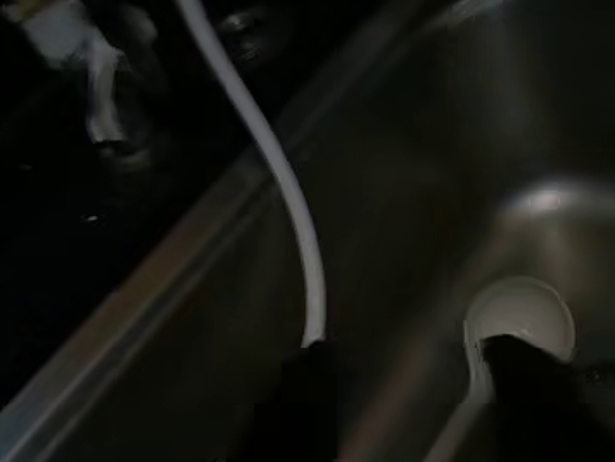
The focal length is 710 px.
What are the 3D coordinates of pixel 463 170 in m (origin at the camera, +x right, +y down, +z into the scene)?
(0.113, -0.044, 0.506)

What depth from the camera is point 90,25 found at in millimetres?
334

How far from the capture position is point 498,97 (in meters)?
0.487

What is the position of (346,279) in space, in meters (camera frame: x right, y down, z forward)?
(0.025, 0.031, 0.447)

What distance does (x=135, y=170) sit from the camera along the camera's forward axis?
1.343 ft

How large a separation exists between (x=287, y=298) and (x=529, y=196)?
219 millimetres

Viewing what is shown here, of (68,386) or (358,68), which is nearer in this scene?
(68,386)

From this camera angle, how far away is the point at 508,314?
45.0 cm

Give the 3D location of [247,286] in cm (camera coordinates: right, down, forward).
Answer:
(-3.4, 3.1, 39.9)

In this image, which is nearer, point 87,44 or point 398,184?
point 87,44

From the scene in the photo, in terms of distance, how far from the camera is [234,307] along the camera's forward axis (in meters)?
0.394

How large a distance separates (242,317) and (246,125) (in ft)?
0.350

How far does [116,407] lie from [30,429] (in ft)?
0.135

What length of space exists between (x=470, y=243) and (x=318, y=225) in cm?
14.9

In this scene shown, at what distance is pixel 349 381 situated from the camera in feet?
1.500

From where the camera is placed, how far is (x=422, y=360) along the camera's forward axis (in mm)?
483

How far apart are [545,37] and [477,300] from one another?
0.587ft

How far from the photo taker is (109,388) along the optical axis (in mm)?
347

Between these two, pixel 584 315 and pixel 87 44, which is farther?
pixel 584 315

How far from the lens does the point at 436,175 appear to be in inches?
19.38

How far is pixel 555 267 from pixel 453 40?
0.177m
